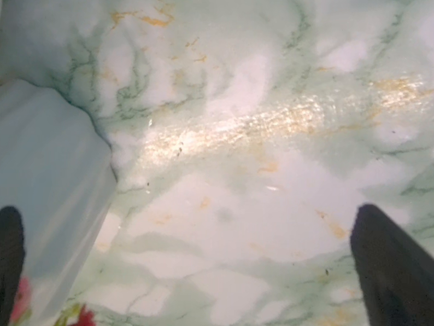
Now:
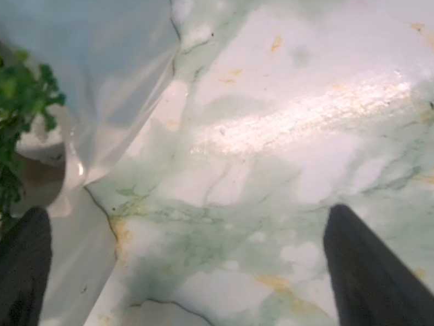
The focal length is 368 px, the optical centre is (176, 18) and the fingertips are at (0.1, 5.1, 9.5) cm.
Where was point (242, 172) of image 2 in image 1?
[164, 293]
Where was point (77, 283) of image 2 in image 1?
out of view
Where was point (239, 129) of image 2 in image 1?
[165, 260]
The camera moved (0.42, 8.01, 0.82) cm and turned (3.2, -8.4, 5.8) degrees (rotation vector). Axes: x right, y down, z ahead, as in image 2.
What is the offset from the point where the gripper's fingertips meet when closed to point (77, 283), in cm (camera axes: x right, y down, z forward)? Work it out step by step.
In image 1: out of view, so can't triangulate
Depth by eye ~ 20.0 cm
Right of the camera ~ -5.4 cm
Down from the camera ~ 13.5 cm
From the fingertips = (right, down, depth) - fingertips = (-5.4, 13.5, 20.0) - (0.1, 5.1, 9.5) = (-5.5, 8.4, 10.5) cm
Is that point where the fingertips would close? no
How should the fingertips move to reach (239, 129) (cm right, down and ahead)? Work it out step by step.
In image 1: (165, 260)
Lens distortion: small
With the camera's turn undone = (165, 260) rotated by (-3.2, 8.4, -5.8) degrees = (247, 291)
Parallax in y = 291 - 129 = 162 px
Pixels from centre = 291 - 18 = 273 px
Depth = (focal length * move down - pixels from centre * move ahead) / parallax = (368 * 8.01 - 273 * 0.82) / 162 = (2947.68 - 223.86) / 162 = 2723.82 / 162 = 16.8 cm
Right of the camera ~ 2.9 cm
Down from the camera ~ 4.7 cm
From the fingertips = (right, down, depth) - fingertips = (2.9, 4.7, 16.8) - (0.1, 5.1, 9.5) = (2.8, -0.4, 7.3) cm
Is that point where the fingertips would close? no
